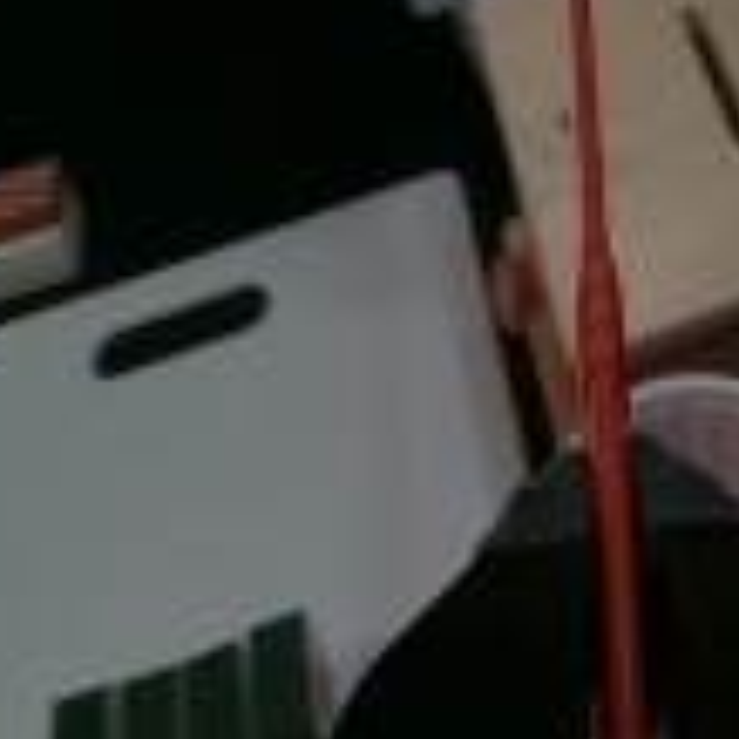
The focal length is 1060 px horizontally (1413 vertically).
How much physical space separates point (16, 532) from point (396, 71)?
244mm

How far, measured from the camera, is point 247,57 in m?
0.580

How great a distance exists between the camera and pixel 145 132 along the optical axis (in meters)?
0.569

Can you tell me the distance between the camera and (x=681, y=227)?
32.1 centimetres

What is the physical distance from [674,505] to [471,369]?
0.336 m

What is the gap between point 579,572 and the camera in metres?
0.102

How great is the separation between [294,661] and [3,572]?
0.150m

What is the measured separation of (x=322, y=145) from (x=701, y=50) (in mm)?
220

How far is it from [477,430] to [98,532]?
0.513 feet

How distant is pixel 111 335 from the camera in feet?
1.651

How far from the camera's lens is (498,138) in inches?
20.13

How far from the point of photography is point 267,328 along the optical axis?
0.485 m

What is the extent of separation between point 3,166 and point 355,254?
0.202 meters

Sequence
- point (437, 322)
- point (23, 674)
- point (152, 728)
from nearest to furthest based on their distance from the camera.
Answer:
point (152, 728) → point (23, 674) → point (437, 322)

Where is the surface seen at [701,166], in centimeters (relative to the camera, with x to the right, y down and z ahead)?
(10.6, -4.9, 32.9)

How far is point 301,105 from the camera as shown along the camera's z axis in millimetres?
553

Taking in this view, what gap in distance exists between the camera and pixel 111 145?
56.8cm

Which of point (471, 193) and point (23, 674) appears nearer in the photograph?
point (23, 674)

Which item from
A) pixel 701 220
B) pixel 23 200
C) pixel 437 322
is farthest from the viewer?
pixel 23 200

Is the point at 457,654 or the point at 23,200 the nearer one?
the point at 457,654

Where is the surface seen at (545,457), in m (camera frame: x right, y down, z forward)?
(0.071, 0.026, 0.419)

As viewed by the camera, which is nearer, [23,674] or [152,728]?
[152,728]

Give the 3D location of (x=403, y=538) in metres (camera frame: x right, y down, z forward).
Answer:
(0.014, 0.049, 0.417)
